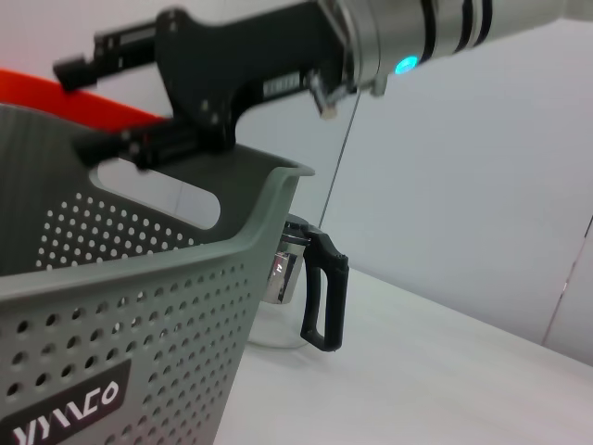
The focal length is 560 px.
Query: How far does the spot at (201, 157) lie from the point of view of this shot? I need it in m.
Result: 0.380 m
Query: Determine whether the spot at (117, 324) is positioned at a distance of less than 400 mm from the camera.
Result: yes
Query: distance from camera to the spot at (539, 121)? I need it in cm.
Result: 82.2 cm
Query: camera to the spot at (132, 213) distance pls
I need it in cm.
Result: 40.6 cm
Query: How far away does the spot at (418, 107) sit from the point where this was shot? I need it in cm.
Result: 89.3 cm
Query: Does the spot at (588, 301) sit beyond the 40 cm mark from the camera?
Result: yes
